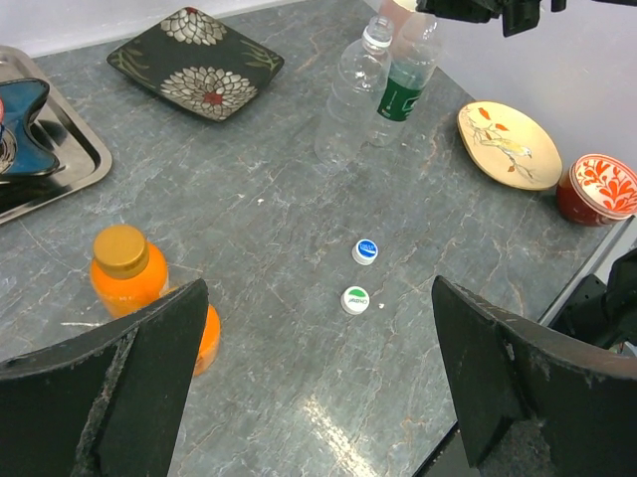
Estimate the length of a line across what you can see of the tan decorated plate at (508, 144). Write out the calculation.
Physical span ≈ 20.4 cm
Opposite edges: (460, 110), (557, 182)
Apparent span = √((557 − 460)² + (182 − 110)²) = 121 px
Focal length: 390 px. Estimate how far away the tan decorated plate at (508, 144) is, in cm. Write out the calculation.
Distance from the camera = focal length × physical span / apparent span = 390 × 20.4 / 121 = 65.8 cm
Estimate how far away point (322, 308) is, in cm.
45.6
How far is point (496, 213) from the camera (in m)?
0.609
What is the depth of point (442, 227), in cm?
56.5
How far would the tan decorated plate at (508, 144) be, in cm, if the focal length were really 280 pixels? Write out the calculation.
Distance from the camera = focal length × physical span / apparent span = 280 × 20.4 / 121 = 47.2 cm
